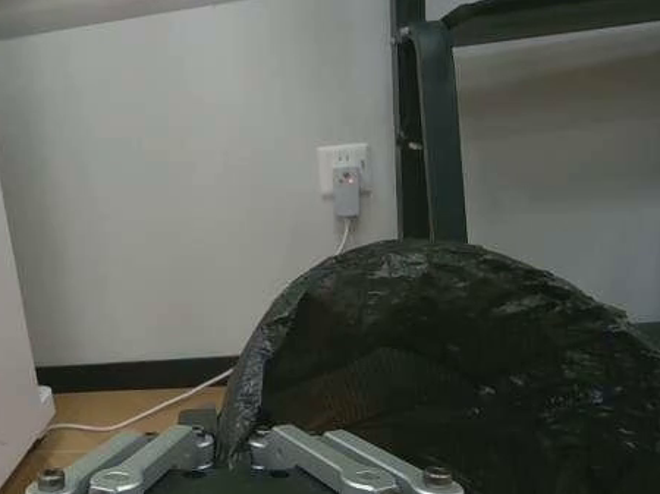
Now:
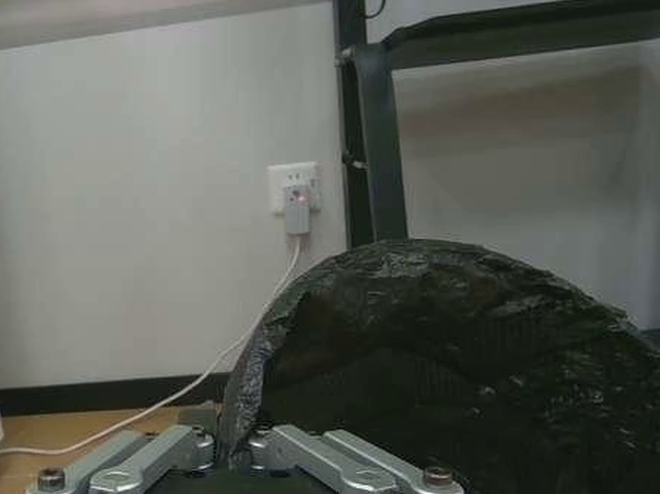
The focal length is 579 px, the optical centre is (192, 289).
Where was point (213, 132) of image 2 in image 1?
[263, 113]
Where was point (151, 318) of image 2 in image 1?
[199, 299]
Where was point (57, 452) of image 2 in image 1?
[105, 429]
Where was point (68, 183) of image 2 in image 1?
[117, 165]
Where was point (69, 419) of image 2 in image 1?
[117, 397]
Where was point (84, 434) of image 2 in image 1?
[131, 412]
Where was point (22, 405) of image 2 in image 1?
[74, 382]
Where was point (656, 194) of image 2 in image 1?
out of view
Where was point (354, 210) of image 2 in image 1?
[407, 192]
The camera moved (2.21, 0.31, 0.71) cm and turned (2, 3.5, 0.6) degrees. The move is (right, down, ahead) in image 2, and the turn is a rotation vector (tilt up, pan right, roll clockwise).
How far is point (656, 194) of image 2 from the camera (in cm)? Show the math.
Same point in image 1: out of view, so can't triangulate
Depth by eye ≈ 95.3 cm
